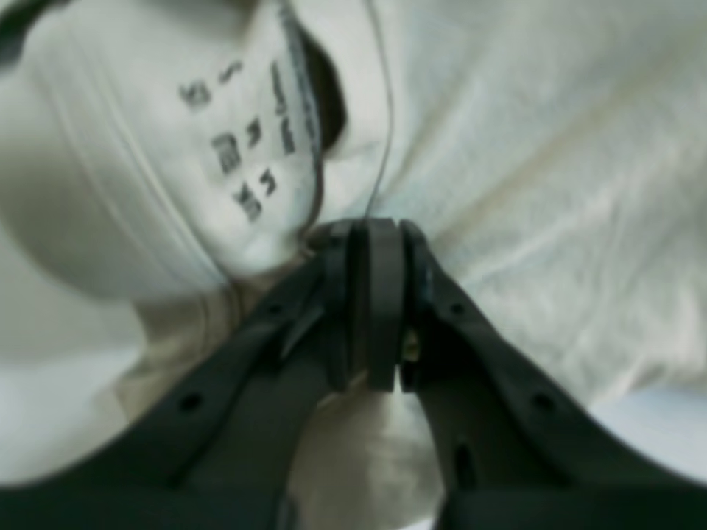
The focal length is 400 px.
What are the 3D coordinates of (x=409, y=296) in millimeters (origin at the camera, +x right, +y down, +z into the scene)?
(13, 7, 95)

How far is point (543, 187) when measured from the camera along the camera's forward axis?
126 millimetres

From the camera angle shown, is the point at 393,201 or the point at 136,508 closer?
the point at 136,508

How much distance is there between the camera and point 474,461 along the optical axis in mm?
70

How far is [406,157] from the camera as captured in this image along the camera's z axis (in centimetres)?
12.5

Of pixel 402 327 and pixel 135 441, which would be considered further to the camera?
pixel 402 327

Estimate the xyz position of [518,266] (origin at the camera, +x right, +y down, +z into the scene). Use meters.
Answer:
(0.054, 0.001, 0.128)

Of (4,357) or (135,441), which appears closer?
(135,441)

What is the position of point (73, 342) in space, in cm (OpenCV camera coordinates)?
(-8.2, 2.3, 12.0)

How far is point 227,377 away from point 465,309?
1.93 inches

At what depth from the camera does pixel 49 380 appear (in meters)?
0.118

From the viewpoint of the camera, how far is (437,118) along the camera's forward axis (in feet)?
0.405

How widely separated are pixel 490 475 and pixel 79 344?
4.63 inches

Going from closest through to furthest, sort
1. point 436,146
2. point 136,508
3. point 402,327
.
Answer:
point 136,508, point 402,327, point 436,146

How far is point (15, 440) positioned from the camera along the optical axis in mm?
116

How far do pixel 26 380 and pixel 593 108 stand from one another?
19.3cm

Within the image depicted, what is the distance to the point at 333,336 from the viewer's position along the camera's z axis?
9.4 cm

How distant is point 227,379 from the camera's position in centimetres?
6.6

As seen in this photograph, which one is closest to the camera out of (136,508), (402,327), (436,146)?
(136,508)

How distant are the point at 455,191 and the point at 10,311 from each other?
0.135 metres

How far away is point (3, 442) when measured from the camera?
115 mm

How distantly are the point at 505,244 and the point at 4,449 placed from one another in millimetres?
159
